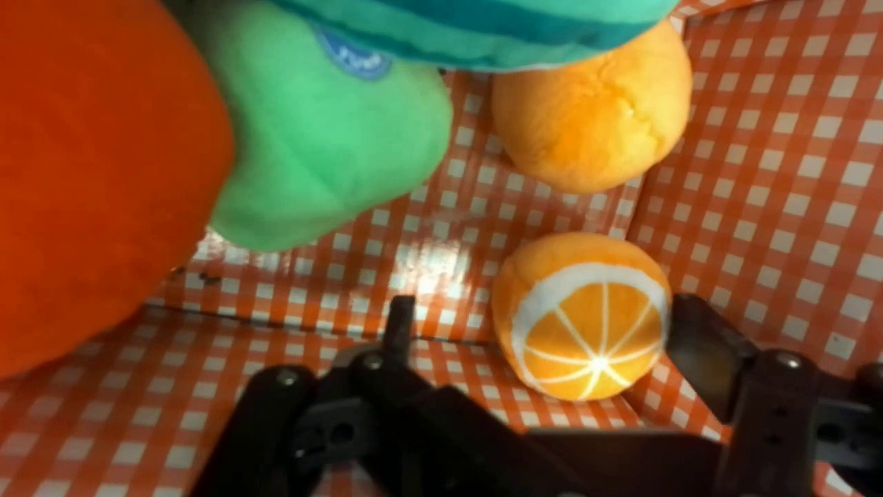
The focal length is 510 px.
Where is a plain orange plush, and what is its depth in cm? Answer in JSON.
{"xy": [593, 117], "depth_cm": 13.3}
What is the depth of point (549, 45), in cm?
9.6
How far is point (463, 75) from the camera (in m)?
0.164
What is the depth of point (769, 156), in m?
0.149
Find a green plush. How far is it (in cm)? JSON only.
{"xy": [331, 139], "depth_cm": 9.8}
